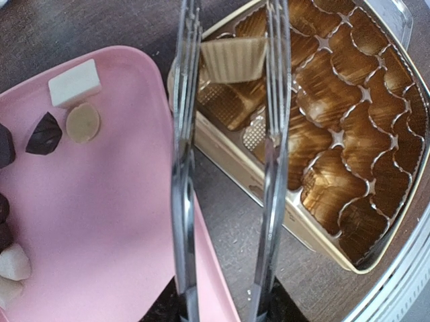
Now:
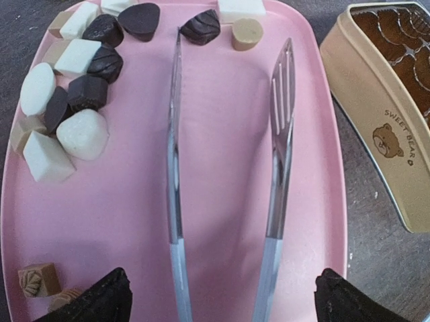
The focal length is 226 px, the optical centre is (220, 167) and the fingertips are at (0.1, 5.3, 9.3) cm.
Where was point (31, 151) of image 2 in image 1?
out of view
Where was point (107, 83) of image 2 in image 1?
[3, 224]
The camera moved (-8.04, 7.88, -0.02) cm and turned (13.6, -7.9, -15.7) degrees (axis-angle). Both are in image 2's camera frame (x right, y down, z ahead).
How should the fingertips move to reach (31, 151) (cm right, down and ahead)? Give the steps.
Same point in image 1: out of view, so can't triangulate
Estimated depth ~ 9.6 cm
Right of the camera ~ -10.6 cm
Down from the camera ~ -0.9 cm
From the fingertips = (right, down, depth) - fingertips = (-10.6, -0.9, 9.6) - (0.1, 5.3, 9.3) = (-10.7, -6.2, 0.3) cm
Is that point where the fingertips would close? no
